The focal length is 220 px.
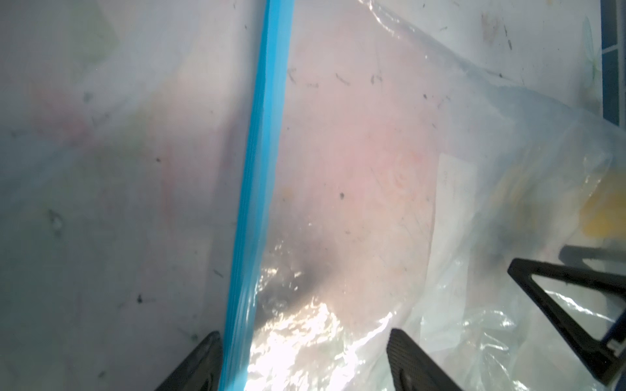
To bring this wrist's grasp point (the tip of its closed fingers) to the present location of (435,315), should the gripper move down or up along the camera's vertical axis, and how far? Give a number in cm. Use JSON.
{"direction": "down", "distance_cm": 2.1}

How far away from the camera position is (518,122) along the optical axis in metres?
0.210

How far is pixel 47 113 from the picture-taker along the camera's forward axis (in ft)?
0.237

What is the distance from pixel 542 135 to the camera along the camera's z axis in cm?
23.4

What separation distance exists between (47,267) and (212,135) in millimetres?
70

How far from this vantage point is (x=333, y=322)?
12.5cm

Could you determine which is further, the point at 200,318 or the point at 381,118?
the point at 381,118

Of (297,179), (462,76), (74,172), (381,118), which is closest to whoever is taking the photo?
(74,172)

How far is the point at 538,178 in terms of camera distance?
234 millimetres

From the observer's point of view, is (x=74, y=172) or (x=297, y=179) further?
(x=297, y=179)

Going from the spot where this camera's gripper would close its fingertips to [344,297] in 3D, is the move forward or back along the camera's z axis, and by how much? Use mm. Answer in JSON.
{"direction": "forward", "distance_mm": 34}

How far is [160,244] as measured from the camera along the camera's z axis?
0.087 metres

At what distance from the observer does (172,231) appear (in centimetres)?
8.9

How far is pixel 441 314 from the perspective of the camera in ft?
0.554

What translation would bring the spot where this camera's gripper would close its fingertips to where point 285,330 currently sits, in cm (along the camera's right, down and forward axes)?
(-0.9, 0.5, 1.8)

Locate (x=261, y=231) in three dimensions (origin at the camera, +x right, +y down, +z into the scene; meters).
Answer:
(-0.021, 0.008, 0.105)

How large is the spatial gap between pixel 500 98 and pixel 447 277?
0.514 ft

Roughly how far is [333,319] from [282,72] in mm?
125

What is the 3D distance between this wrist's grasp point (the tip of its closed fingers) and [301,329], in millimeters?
23

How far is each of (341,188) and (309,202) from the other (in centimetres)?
2.2

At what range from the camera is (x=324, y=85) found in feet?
0.380

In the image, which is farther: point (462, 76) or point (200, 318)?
point (462, 76)

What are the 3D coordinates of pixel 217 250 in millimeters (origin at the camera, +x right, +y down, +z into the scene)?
(-38, 15, 97)

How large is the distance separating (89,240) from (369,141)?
0.446 ft

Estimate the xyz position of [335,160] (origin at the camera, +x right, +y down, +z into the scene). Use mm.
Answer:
(17, -27, 121)

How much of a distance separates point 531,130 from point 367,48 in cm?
21.7

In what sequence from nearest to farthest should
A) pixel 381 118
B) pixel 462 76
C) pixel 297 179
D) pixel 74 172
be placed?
pixel 74 172
pixel 297 179
pixel 381 118
pixel 462 76
